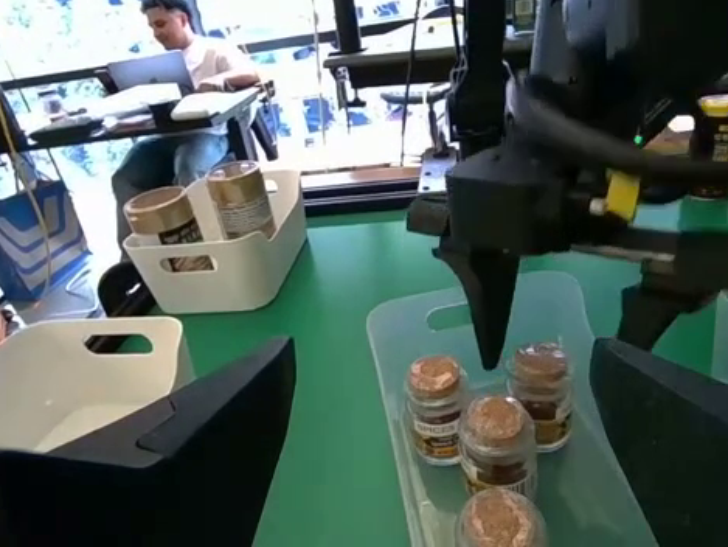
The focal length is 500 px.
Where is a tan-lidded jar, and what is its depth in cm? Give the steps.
Pixel: (435, 378)
Edge pixels: (434, 356), (434, 463)
Size in pixels = 463 - 356 = 107 px
Physical size ≈ 6.5 cm
Distance from the camera = focal length × physical size / size in pixels = 500 × 6.5 / 107 = 30.4 cm
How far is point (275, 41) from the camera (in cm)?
304.4
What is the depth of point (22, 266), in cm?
247.2
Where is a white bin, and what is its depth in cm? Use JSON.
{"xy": [45, 390], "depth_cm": 37.5}
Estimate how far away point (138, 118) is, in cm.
195.9
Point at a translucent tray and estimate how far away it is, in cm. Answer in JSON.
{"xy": [587, 502], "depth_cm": 28.2}
